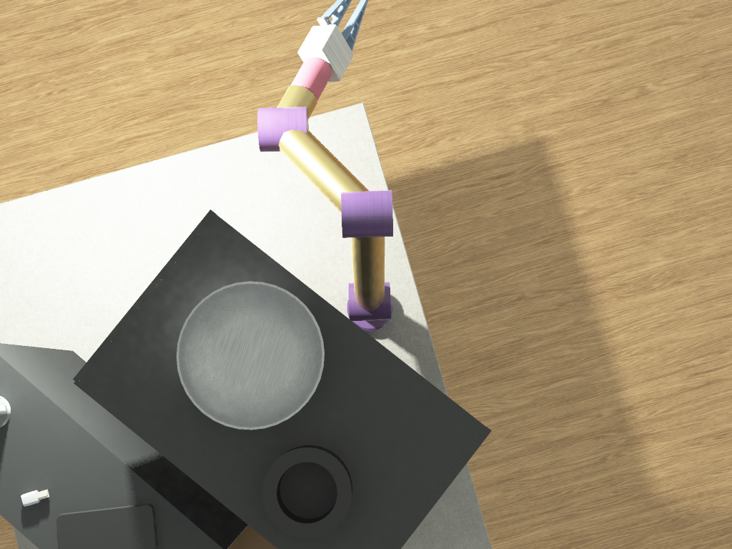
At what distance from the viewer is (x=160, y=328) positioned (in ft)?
4.578

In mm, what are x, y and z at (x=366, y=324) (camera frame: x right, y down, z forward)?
(1, 98, 2069)

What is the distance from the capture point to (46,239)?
6.972ft

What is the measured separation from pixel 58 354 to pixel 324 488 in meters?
0.797

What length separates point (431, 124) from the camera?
2.938 meters

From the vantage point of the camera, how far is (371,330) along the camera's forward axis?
2071mm

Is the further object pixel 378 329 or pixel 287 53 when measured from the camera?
pixel 287 53

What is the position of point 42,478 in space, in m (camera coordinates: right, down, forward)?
(-0.487, 0.307, 1.594)

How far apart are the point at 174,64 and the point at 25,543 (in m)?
1.433

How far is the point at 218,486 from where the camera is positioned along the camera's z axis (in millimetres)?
1374

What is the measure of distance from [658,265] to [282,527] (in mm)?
1846

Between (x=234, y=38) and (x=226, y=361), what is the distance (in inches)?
69.65

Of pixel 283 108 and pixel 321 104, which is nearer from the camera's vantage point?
pixel 283 108

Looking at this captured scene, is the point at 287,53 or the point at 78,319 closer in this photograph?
the point at 78,319

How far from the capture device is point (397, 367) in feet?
4.555

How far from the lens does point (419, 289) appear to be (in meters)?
2.892

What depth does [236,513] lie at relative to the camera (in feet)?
4.496
